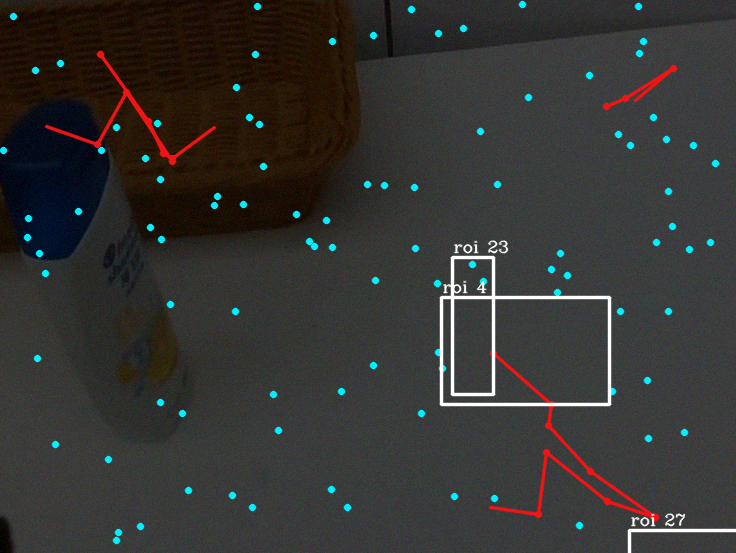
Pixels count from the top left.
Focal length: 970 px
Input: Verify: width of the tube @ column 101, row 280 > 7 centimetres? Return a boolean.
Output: false
